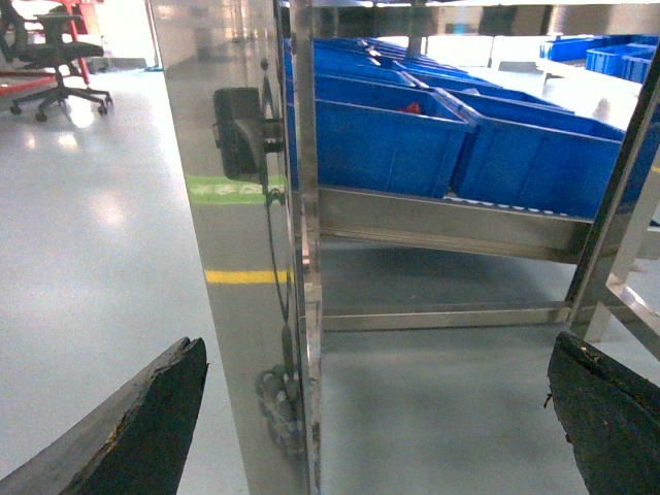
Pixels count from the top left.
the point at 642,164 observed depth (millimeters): 691
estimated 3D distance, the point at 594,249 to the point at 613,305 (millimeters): 127
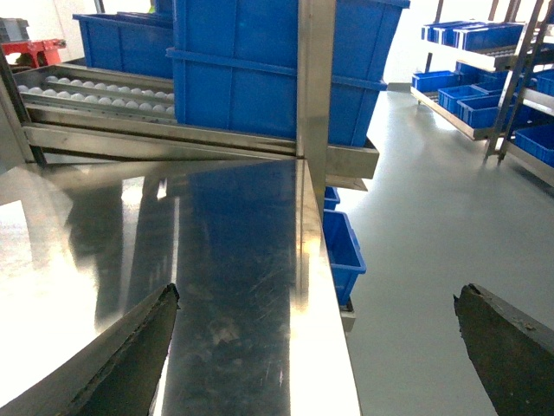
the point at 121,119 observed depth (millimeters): 756
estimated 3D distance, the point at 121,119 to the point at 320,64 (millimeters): 446
